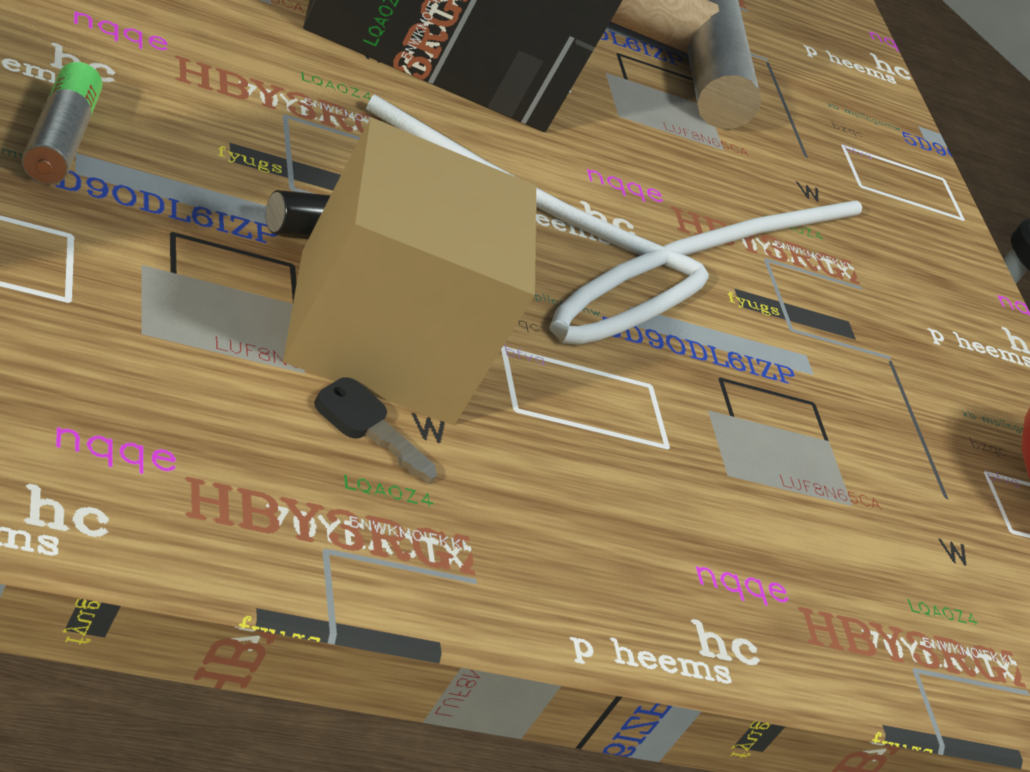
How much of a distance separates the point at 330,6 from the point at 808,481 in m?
0.249

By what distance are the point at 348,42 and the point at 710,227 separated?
15.8cm

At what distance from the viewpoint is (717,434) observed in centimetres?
64.2

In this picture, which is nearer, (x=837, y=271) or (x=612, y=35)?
(x=837, y=271)

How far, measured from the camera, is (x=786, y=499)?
633 millimetres

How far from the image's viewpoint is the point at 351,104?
0.685 meters

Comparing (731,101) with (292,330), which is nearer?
(292,330)

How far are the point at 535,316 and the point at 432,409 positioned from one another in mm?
79

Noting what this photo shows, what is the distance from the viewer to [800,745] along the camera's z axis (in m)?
0.564

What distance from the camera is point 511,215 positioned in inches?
22.54

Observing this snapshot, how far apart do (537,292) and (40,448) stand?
0.690 feet

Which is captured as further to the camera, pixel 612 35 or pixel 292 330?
pixel 612 35

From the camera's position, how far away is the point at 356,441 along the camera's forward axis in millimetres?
556

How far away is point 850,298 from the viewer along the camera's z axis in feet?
2.458

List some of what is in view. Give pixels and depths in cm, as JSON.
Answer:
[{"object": "key", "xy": [369, 421], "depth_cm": 55.9}, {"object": "battery", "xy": [62, 123], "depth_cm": 57.6}]

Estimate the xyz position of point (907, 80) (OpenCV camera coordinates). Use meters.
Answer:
(0.194, -0.151, 0.929)

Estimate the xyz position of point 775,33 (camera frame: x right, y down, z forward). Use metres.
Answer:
(0.124, -0.168, 0.897)

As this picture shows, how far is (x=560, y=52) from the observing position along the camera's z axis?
2.326ft
